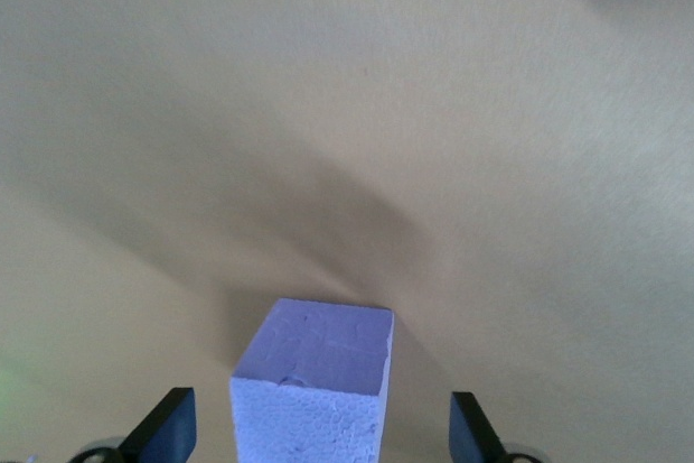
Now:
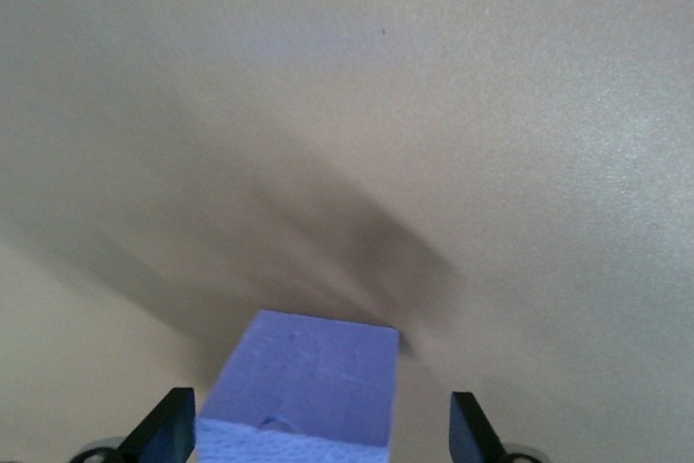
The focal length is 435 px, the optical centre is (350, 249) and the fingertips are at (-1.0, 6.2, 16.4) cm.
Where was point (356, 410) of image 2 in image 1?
[355, 371]
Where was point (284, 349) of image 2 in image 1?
[299, 327]
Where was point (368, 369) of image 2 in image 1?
[367, 341]
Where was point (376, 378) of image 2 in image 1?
[373, 347]
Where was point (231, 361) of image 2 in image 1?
[256, 337]
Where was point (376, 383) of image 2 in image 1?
[372, 351]
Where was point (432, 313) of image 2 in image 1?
[426, 295]
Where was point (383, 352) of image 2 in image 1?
[380, 328]
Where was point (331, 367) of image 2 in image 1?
[337, 340]
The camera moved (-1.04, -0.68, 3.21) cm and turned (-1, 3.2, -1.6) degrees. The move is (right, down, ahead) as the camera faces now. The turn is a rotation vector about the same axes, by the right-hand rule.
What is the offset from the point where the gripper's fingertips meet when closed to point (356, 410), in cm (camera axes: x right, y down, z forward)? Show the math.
In image 1: (355, 371)
Lens distortion: small
Corrected for the turn = (355, 371) rotated by (1, -3.2, 1.6) degrees = (327, 363)
Parallax in y = 363 - 410 = -47 px
Pixels from centre = 363 - 249 = 114 px
Depth = (focal length · move down - pixels from centre · move ahead) / parallax = (435 · (-0.68) - 114 · 3.21) / (-47) = (-295.8 - 365.94) / (-47) = -661.74 / (-47) = 14.1 cm
Right of the camera = (x - centre x) · depth / focal length = (356 - 350) · 14.1 / 435 = 0.2 cm
Down from the camera = (y - centre y) · depth / focal length = (410 - 249) · 14.1 / 435 = 5.2 cm
Offset = (right, down, depth) - fingertips = (0.2, 5.2, 14.1) - (-1.0, 6.2, 16.4) = (1.2, -1.0, -2.3) cm
Would closing now pinch that exact spot? maybe
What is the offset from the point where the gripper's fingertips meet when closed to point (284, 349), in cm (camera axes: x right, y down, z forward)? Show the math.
In image 1: (299, 327)
Lens distortion: small
Corrected for the turn = (299, 327) rotated by (1, -3.2, 1.6) degrees = (272, 318)
Parallax in y = 318 - 349 = -31 px
Pixels from centre = 318 - 249 = 69 px
Depth = (focal length · move down - pixels from centre · move ahead) / parallax = (435 · (-0.68) - 69 · 3.21) / (-31) = (-295.8 - 221.49) / (-31) = -517.29 / (-31) = 16.7 cm
Right of the camera = (x - centre x) · depth / focal length = (284 - 350) · 16.7 / 435 = -2.5 cm
Down from the camera = (y - centre y) · depth / focal length = (349 - 249) · 16.7 / 435 = 3.8 cm
Offset = (right, down, depth) - fingertips = (-2.5, 3.8, 16.7) - (-1.0, 6.2, 16.4) = (-1.5, -2.4, 0.3) cm
Would closing now pinch that exact spot? no
